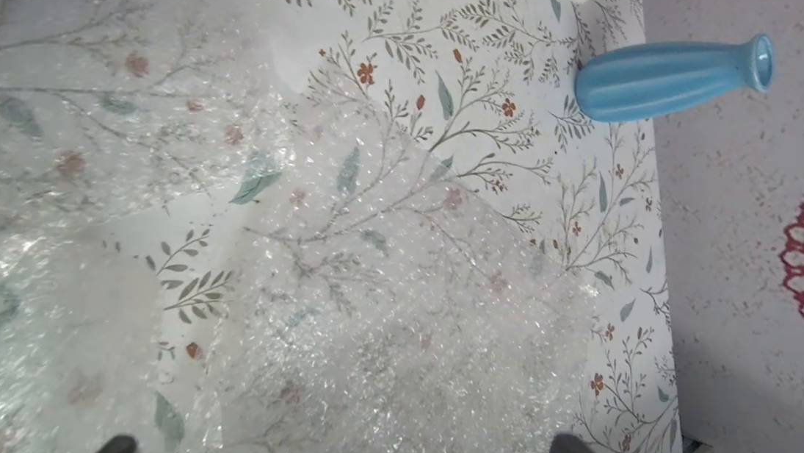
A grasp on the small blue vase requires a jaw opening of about 1.9 inches.
